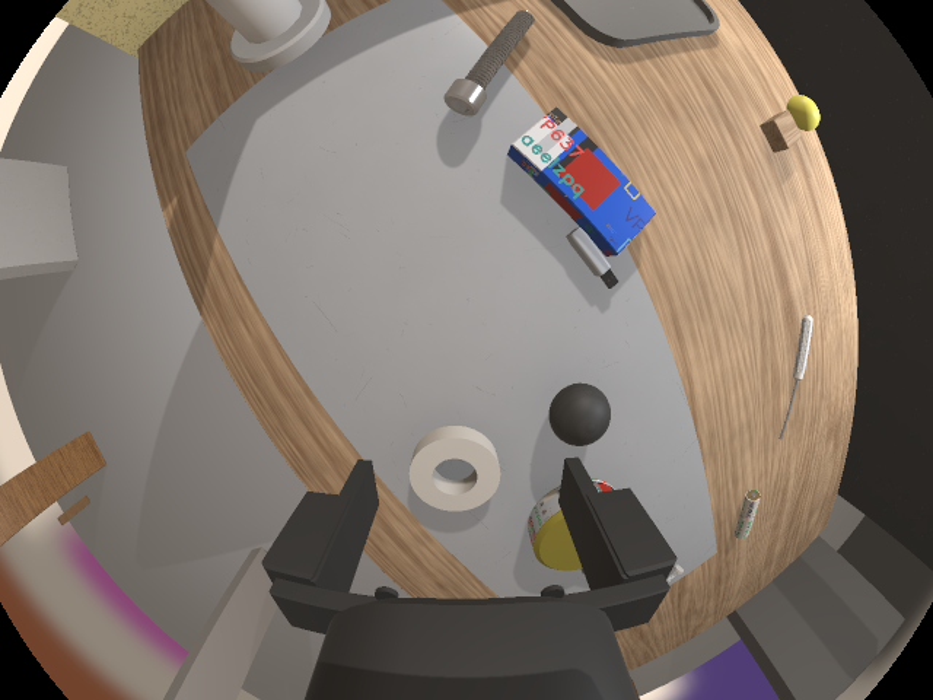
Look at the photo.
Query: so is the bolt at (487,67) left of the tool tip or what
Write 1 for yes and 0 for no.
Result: 0
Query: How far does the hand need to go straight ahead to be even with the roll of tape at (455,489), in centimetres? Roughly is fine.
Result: Something like 10 centimetres.
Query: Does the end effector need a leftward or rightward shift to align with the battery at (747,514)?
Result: Right, judging by the image.
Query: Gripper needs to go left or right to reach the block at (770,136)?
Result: For the block at (770,136), it's right.
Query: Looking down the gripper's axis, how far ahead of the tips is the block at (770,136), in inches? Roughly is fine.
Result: Approximately 4 inches.
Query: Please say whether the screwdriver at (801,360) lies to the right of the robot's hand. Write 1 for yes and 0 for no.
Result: 1
